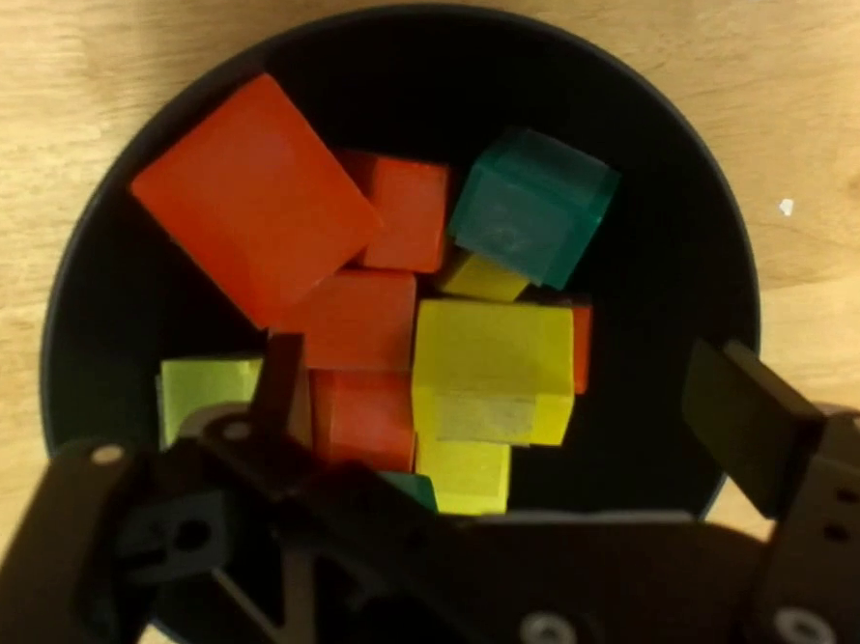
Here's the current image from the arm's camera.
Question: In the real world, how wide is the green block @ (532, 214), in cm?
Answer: 3.5 cm

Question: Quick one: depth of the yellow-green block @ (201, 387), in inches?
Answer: 7.5 in

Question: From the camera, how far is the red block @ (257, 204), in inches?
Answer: 6.4 in

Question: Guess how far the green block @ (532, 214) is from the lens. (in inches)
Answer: 7.1 in

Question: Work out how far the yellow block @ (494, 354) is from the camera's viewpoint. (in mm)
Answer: 186 mm

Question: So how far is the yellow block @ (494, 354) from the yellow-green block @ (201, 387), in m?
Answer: 0.079 m

